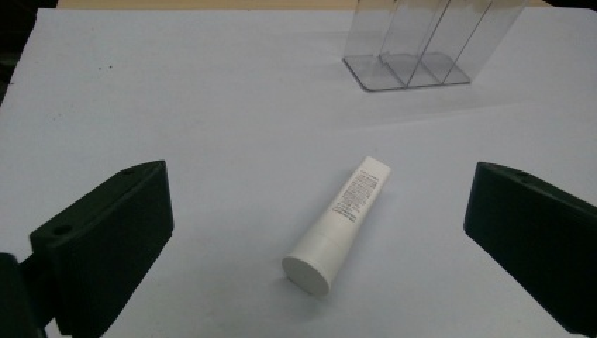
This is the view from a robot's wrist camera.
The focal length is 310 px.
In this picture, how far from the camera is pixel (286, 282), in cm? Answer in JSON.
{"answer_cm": 15.7}
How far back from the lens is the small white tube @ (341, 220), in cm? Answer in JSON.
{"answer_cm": 16.0}
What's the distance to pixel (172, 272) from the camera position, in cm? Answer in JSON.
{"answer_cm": 15.2}
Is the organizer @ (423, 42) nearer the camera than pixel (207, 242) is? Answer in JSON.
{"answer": false}
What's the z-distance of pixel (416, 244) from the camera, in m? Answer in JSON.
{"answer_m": 0.182}
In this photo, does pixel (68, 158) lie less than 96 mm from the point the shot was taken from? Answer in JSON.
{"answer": false}
